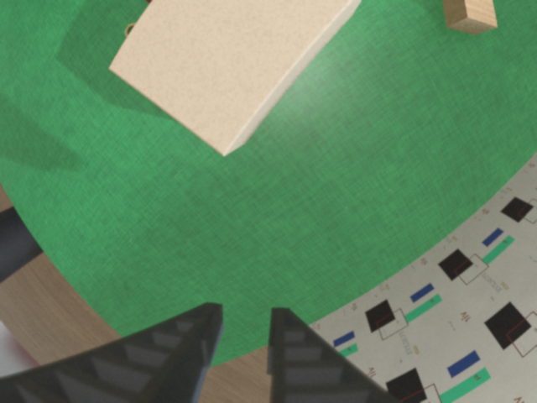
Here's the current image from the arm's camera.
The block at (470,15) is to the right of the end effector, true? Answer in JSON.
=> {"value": true}
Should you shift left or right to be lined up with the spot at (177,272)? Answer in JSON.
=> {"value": "left"}
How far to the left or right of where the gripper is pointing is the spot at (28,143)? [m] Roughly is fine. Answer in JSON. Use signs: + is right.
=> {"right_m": -0.20}
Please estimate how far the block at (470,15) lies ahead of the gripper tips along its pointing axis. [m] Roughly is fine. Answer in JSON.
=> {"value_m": 0.03}
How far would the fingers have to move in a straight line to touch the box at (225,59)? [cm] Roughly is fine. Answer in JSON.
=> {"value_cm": 9}
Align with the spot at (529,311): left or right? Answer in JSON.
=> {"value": "right"}
